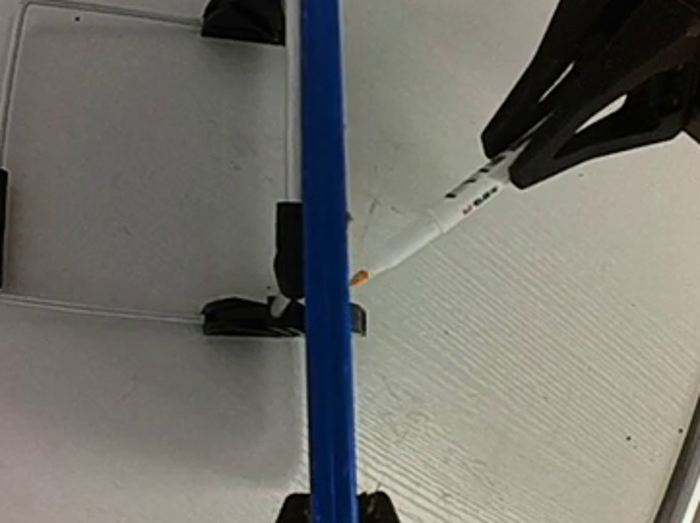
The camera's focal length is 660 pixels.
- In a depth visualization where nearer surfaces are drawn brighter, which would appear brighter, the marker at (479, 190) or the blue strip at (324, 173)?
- the blue strip
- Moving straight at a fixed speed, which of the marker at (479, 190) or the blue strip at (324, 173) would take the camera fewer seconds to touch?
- the blue strip
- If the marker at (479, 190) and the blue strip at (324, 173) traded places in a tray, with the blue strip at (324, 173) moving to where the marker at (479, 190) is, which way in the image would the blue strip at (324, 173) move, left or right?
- right
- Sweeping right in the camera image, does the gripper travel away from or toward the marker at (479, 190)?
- toward
